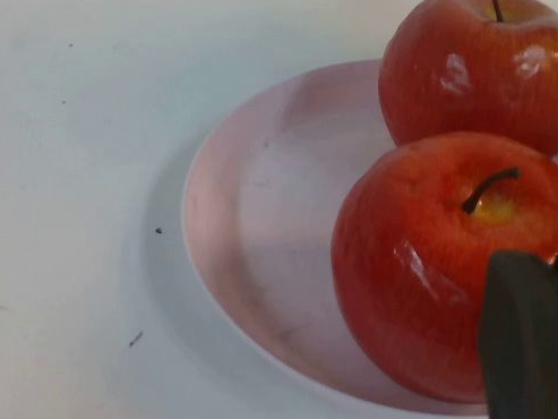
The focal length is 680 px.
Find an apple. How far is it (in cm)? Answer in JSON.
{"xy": [449, 198], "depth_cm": 19.2}
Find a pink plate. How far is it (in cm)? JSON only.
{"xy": [272, 176], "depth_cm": 29.7}
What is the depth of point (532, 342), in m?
0.08
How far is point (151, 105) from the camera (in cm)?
33.4
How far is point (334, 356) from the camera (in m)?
0.24
